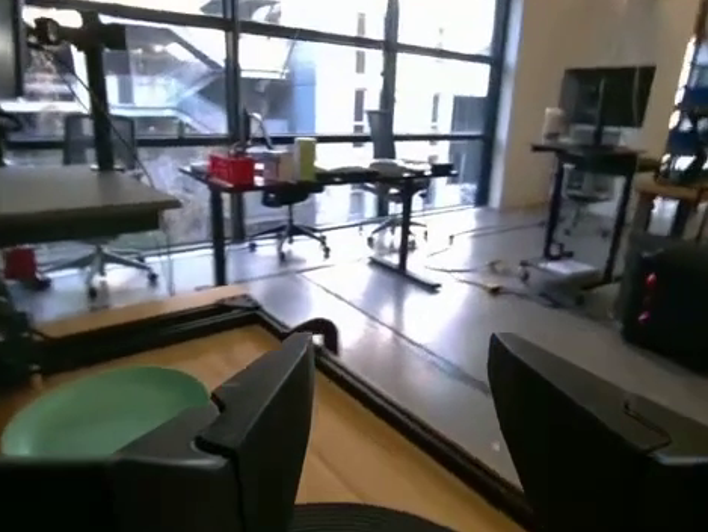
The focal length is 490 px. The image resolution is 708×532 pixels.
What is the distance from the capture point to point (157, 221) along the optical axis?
1037 mm

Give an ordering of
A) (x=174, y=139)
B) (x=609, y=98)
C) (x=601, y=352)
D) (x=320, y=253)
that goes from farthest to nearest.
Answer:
(x=320, y=253), (x=174, y=139), (x=609, y=98), (x=601, y=352)

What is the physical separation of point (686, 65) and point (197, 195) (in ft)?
13.263

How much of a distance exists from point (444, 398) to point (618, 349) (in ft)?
3.625

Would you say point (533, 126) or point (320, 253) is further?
point (533, 126)

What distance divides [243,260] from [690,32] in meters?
4.007

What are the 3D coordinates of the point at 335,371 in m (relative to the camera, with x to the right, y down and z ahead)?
(-0.023, 0.138, 0.652)

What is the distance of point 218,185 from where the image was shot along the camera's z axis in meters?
2.472

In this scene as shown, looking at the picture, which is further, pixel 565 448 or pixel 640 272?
pixel 640 272

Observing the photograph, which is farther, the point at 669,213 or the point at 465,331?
the point at 669,213

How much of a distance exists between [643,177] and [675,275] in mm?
875

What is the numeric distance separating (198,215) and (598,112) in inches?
110.19

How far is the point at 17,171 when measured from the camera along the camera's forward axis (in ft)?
4.117

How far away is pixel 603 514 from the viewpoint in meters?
0.066

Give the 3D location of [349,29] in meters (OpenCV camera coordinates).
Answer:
(-0.037, -1.968, 4.119)

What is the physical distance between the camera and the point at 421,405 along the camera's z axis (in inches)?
80.68

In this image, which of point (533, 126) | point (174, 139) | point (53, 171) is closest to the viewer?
point (53, 171)

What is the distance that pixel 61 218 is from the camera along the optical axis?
2.906 feet

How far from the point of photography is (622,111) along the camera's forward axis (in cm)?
297.9

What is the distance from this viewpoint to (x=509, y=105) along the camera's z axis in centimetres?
507.3

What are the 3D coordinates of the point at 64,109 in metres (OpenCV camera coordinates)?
(-1.798, -0.969, 3.088)

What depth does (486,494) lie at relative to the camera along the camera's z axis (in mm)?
465

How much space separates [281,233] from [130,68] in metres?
1.527
